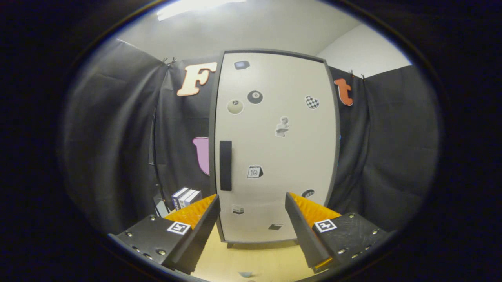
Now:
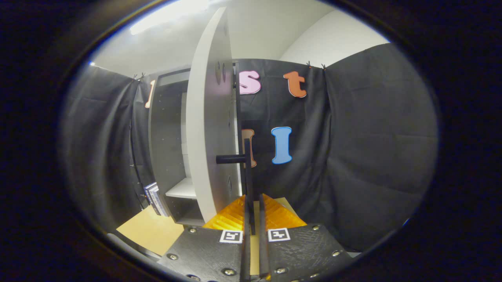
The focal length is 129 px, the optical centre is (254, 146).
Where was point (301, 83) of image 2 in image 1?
[348, 91]
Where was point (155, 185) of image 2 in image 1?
[186, 191]
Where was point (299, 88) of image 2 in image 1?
[347, 96]
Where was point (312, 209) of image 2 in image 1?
hidden
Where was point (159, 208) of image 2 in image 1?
hidden
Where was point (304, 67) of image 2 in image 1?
[348, 75]
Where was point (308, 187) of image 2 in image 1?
[343, 194]
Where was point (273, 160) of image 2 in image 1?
hidden
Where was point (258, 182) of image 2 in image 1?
hidden
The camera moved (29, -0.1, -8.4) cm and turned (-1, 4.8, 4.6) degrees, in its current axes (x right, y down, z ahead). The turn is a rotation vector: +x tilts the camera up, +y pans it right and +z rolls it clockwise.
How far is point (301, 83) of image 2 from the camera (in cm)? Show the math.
Same point in image 1: (348, 91)
Lens distortion: too large to triangulate
Estimated depth ≈ 91.9 cm
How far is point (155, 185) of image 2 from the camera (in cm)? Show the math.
Same point in image 1: (186, 191)
Lens distortion: too large to triangulate
Estimated depth ≈ 67.7 cm
